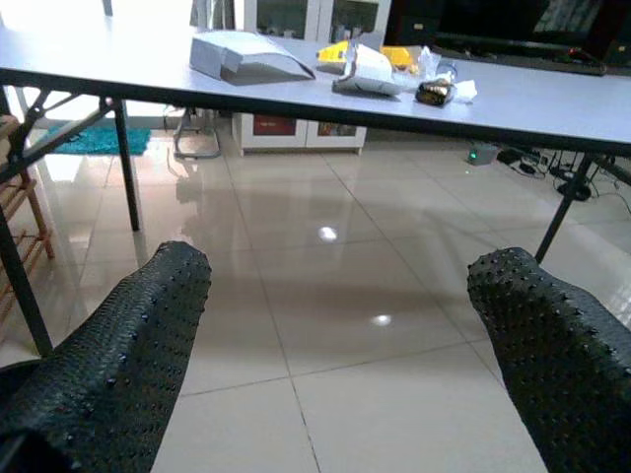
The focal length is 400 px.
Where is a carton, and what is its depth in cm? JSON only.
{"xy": [242, 55], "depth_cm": 60.0}
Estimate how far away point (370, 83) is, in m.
0.643
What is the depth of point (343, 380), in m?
0.983
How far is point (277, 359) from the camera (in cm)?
101.8
